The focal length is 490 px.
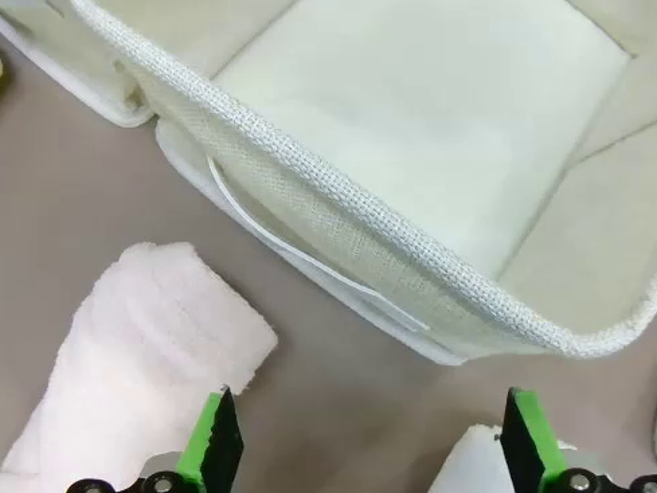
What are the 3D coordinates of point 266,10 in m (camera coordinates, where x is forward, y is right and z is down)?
(0.265, -0.038, -0.140)

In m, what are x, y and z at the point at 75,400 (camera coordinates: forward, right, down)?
(0.171, -0.102, 0.060)

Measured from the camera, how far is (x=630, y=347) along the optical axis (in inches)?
10.24

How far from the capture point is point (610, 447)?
0.808ft

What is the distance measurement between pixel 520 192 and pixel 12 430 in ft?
1.08

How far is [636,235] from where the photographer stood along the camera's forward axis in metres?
0.14

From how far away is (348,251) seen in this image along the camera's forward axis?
0.16 meters

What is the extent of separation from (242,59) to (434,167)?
130 millimetres

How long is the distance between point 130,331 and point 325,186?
0.11m

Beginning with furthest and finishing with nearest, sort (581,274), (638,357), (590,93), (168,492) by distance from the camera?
1. (590,93)
2. (638,357)
3. (581,274)
4. (168,492)

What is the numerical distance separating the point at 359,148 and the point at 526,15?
0.16 m

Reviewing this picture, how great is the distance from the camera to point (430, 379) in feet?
0.82

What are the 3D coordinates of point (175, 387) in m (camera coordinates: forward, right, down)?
(0.178, -0.060, 0.054)

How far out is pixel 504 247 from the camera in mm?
261

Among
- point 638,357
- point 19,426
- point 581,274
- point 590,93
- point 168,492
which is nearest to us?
point 168,492

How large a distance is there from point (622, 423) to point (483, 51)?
254 millimetres

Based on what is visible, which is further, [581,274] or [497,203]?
[497,203]

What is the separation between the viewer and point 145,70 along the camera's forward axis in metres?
0.13

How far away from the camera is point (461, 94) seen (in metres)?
0.28

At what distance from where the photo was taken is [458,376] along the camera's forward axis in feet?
0.82

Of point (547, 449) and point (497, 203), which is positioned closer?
point (547, 449)

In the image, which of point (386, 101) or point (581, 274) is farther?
point (386, 101)

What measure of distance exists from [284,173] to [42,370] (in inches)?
8.04
